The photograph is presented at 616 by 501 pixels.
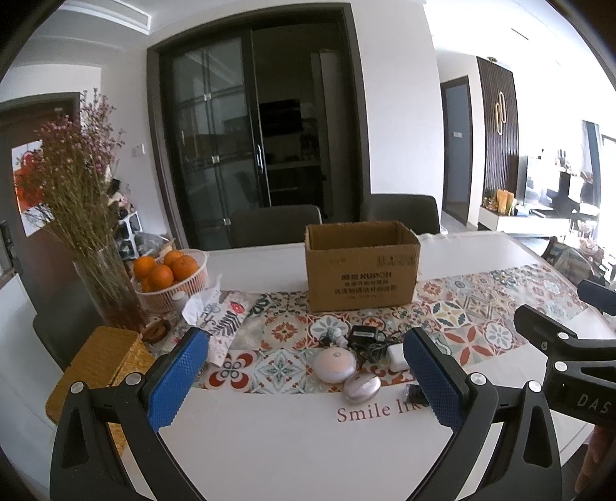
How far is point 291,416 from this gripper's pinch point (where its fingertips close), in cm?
27.0

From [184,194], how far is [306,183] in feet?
4.41

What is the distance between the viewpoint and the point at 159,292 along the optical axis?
0.51m

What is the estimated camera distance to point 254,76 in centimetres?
126.6

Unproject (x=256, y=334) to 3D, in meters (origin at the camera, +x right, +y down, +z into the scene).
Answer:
(-0.103, 0.152, 0.478)

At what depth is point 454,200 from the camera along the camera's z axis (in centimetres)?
325.7

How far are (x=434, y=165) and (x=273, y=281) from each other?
5.010 feet

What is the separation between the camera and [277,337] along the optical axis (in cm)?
46.6

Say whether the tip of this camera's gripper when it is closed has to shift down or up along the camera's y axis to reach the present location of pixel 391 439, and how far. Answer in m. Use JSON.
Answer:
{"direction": "down", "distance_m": 0.218}

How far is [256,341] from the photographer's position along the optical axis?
1.502 ft

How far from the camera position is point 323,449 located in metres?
0.25

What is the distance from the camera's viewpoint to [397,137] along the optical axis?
1.38 m

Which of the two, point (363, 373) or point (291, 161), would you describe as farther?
point (291, 161)

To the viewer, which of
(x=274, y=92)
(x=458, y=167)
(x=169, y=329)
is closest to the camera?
(x=169, y=329)

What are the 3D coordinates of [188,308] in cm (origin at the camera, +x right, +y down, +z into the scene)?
(-21.5, 8.5, 39.5)

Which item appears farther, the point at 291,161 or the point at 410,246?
the point at 291,161

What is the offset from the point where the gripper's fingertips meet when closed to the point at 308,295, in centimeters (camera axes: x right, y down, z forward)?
(0.7, 4.7, 45.6)

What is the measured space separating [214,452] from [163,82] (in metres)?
2.19

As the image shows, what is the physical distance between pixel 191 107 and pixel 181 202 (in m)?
0.79

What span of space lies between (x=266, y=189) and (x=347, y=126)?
2.570 ft

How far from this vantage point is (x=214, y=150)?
1.55 meters

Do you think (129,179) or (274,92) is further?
(274,92)

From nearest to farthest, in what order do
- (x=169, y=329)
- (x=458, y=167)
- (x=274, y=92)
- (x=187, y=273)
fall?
(x=169, y=329)
(x=187, y=273)
(x=274, y=92)
(x=458, y=167)

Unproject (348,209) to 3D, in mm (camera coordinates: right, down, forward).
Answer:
(349, -429, 1878)

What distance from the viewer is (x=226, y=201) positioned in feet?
5.71

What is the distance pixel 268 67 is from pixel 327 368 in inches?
93.99

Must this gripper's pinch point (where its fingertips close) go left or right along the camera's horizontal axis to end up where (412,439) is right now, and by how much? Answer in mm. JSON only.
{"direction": "right", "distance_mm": 153}
